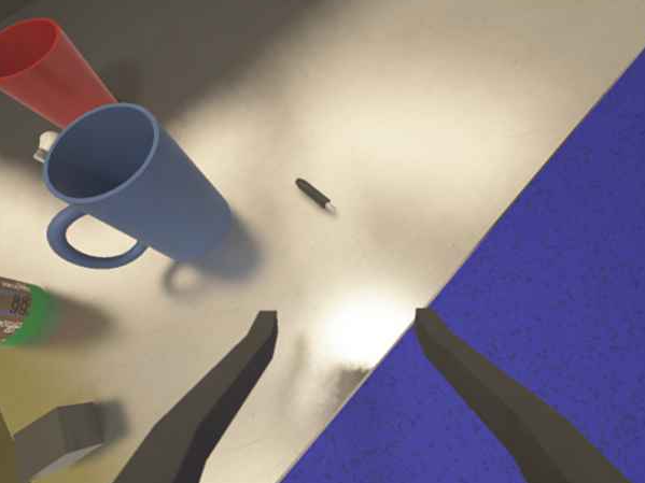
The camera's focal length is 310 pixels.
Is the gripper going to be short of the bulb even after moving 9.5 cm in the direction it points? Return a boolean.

True

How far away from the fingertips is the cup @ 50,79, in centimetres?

32.4

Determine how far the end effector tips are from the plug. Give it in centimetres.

15.1

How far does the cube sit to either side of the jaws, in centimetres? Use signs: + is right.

-19.0

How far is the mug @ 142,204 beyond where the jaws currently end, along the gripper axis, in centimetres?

6.3

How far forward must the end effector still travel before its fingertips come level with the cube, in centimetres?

2.1

